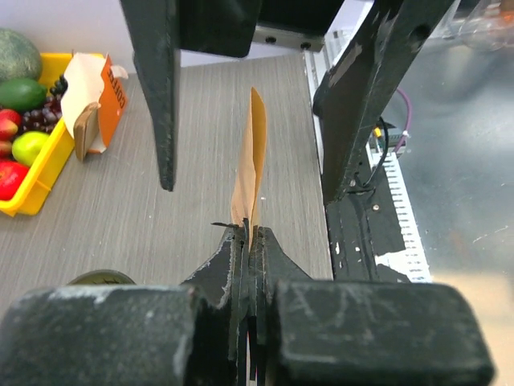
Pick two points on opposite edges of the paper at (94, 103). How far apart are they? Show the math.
Physical span: about 12.0 cm
Edge pixels: (62, 100), (125, 106)
Apparent span = sqrt((125 - 62)^2 + (106 - 100)^2) = 63 px
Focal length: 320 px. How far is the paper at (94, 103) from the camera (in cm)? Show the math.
Depth = focal length * physical span / apparent span = 320 * 12.0 / 63 = 61.0 cm
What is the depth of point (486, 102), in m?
0.560
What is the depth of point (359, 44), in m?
0.140
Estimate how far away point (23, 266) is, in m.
0.515
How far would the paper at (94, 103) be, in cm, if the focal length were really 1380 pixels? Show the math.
Depth = focal length * physical span / apparent span = 1380 * 12.0 / 63 = 262.9 cm
